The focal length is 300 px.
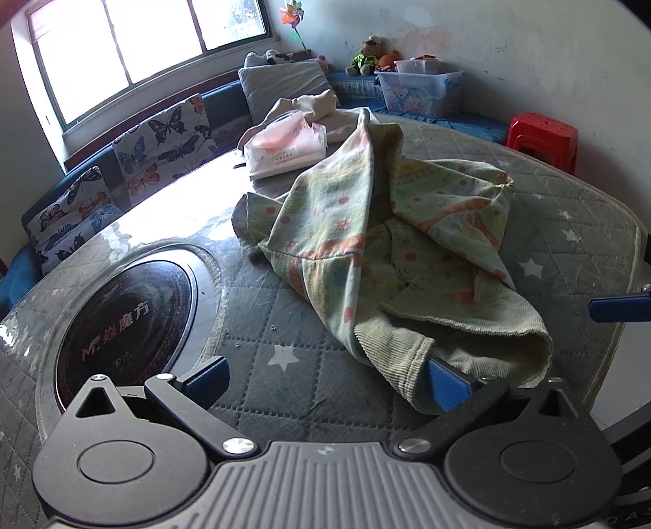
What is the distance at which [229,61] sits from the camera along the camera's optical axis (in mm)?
1976

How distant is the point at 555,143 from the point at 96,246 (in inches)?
58.19

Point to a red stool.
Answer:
(545, 138)

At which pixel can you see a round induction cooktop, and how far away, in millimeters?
(126, 318), 296 millimeters

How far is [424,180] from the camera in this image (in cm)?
30.3

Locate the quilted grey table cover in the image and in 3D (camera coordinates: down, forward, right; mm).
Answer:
(285,326), at (32, 242, -34)

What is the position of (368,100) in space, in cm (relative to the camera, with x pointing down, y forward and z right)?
(-117.6, 164.0, 25.6)

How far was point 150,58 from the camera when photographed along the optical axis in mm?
1677

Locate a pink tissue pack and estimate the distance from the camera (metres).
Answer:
(285, 147), 0.408 metres

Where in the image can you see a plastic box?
[423,90]

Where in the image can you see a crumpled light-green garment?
(387, 244)

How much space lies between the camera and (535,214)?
0.904ft

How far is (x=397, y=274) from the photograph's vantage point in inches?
9.24

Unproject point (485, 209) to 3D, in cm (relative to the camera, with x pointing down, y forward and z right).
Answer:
(-7.6, 26.3, 15.6)

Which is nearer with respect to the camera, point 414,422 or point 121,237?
point 414,422

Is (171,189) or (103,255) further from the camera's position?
(171,189)

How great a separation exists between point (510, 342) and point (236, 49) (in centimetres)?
293.3

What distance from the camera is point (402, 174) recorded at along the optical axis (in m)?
0.304

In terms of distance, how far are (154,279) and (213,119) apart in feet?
5.599

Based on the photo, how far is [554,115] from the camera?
96.3 centimetres

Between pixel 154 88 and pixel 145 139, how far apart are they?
89.0cm

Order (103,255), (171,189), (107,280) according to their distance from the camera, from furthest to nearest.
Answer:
1. (171,189)
2. (103,255)
3. (107,280)

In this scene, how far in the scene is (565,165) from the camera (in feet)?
2.895
